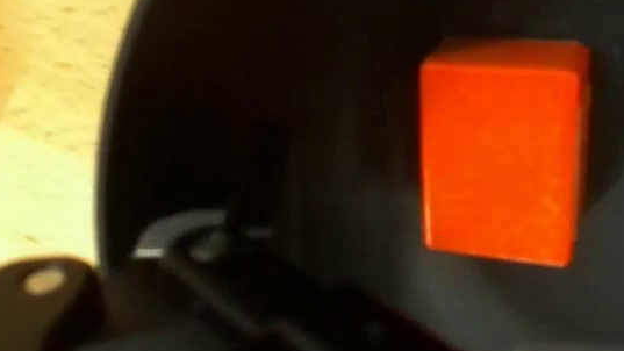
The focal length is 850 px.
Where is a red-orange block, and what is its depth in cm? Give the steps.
Position in the image: (501, 152)
Edges: (505, 38), (505, 260)
Span in pixels = 260 - 38 = 222 px
Actual span ≈ 4.2 cm
Distance from the camera = focal length * actual span / span in pixels = 850 * 4.2 / 222 = 16.1 cm
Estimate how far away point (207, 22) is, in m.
0.130
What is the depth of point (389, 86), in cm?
16.6
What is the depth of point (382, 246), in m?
0.176
